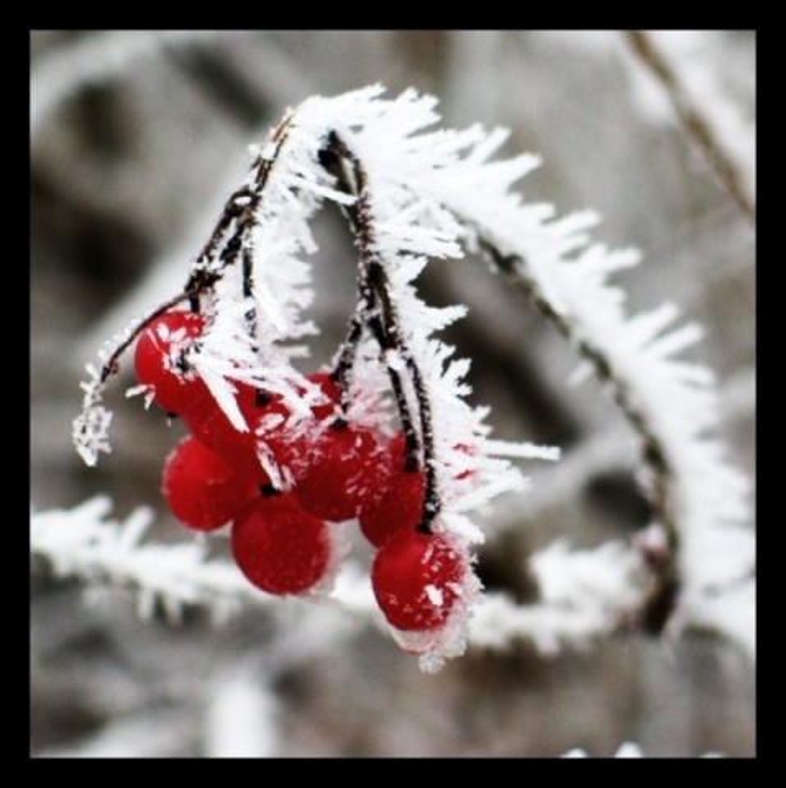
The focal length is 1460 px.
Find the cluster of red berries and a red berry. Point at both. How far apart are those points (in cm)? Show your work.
Cluster of red berries: pixel (309, 491), depth ≈ 12.1 cm
Red berry: pixel (393, 498), depth ≈ 12.3 cm
Offset across the image ≈ 0.7 cm
Depth offset = 12.3 - 12.1 = 0.2 cm
Distance = √(offset across the image² + depth offset²) = √(0.7² + 0.2²) = 0.7 cm
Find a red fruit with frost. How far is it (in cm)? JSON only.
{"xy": [227, 432], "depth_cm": 12.0}
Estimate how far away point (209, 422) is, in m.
0.120
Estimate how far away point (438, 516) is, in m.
0.120
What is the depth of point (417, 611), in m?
0.120
